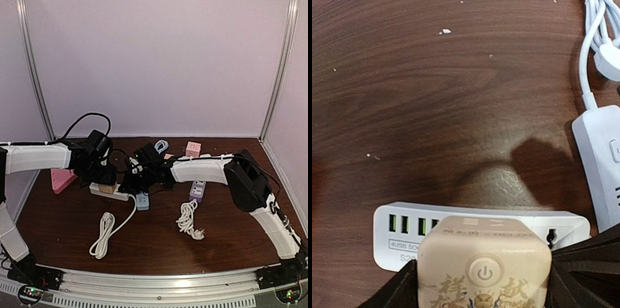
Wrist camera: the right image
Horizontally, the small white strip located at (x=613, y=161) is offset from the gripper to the right.
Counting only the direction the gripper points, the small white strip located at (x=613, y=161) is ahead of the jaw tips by 0.075 m.
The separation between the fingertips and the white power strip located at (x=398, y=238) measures 0.072 m.
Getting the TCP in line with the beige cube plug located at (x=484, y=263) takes 0.001 m to the right and 0.018 m up.
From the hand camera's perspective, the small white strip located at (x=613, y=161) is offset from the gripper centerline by 0.024 m up.
